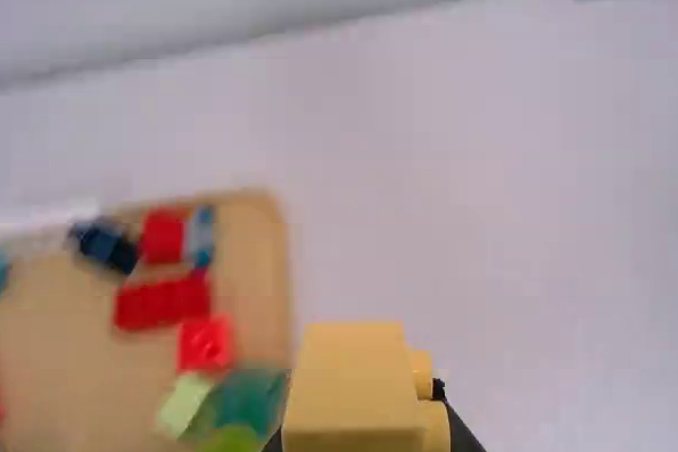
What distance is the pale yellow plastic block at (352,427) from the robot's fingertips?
It measures 38 millimeters.

